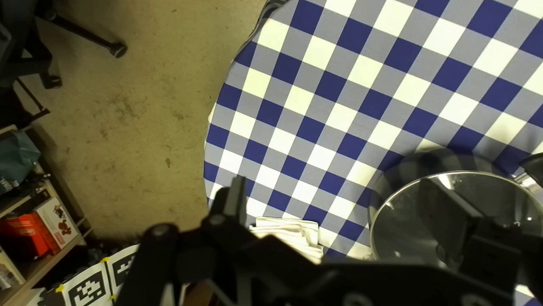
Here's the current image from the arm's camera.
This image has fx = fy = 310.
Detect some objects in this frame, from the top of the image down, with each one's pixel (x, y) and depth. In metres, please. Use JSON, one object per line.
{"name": "blue checkered tablecloth", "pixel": [323, 97], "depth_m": 0.549}
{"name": "red and white box", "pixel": [56, 219], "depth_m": 1.719}
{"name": "metal cooking pot", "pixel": [396, 230], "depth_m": 0.515}
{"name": "folded white cloth", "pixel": [301, 235], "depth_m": 0.654}
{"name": "wooden shelf", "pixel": [33, 272], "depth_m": 1.585}

